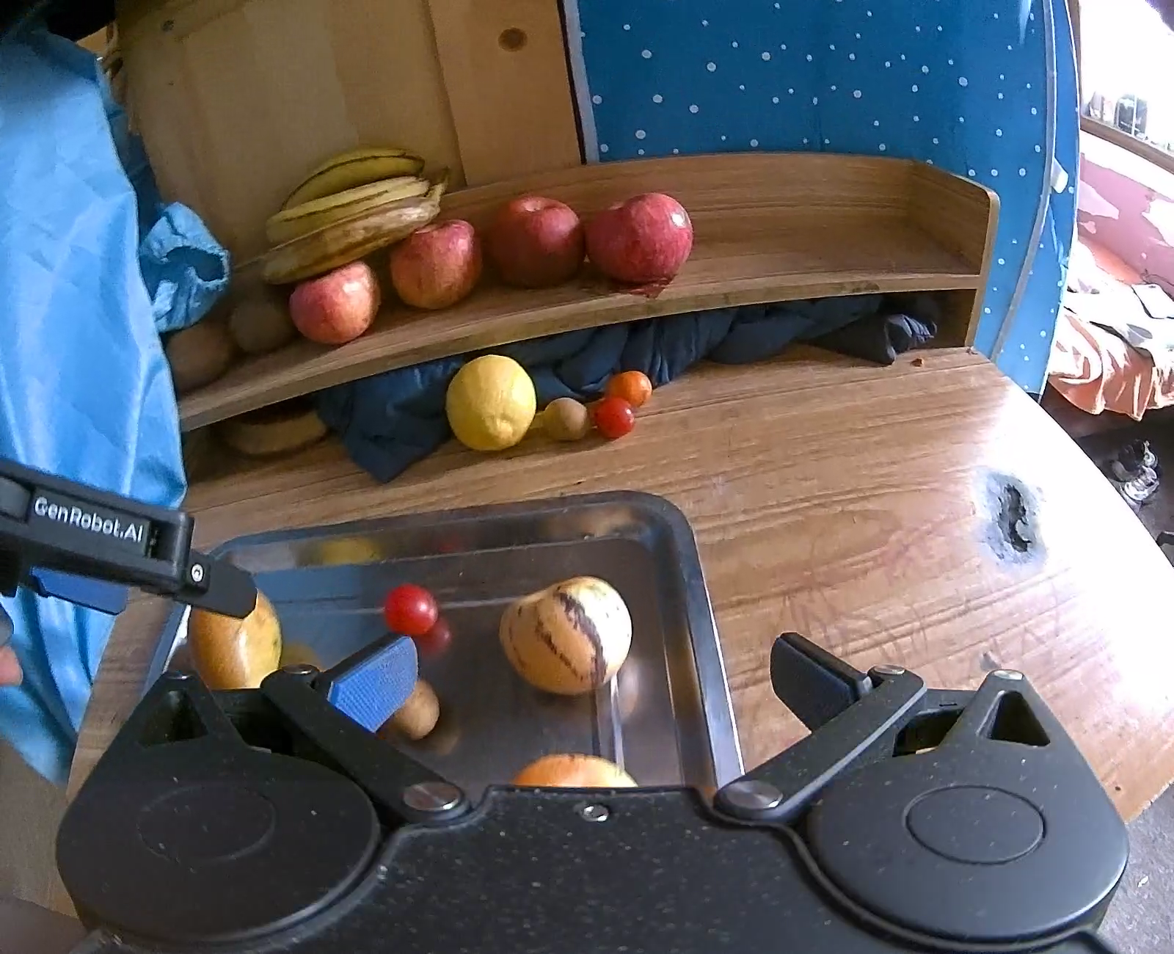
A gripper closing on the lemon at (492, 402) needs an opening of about 6 cm.
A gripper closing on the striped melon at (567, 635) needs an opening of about 5 cm.
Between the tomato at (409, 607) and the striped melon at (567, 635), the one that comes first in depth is the striped melon.
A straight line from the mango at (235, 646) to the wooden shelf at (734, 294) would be 36 cm long.
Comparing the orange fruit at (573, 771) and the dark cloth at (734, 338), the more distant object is the dark cloth.
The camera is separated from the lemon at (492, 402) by 32 cm.
